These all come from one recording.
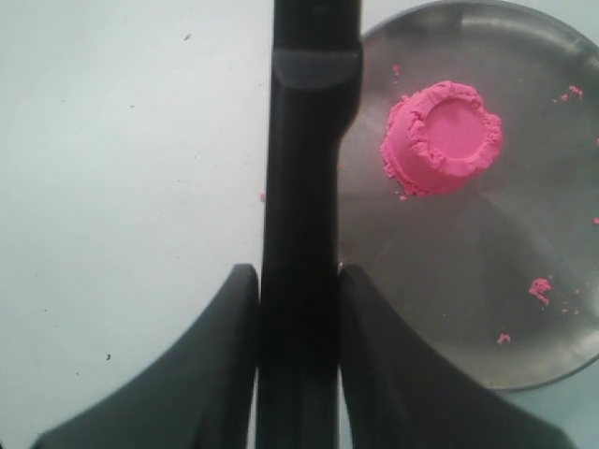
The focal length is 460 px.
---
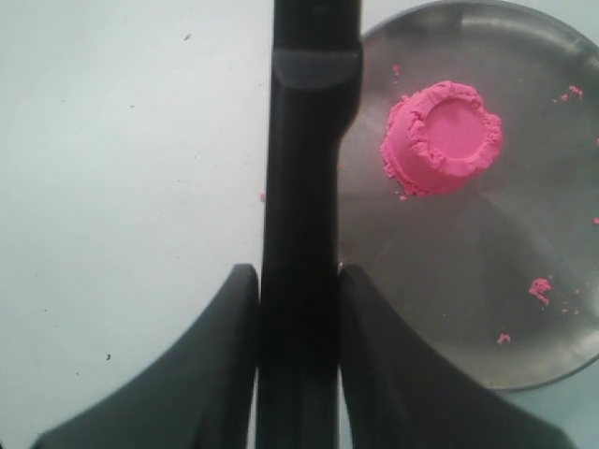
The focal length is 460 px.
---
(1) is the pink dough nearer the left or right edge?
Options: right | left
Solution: right
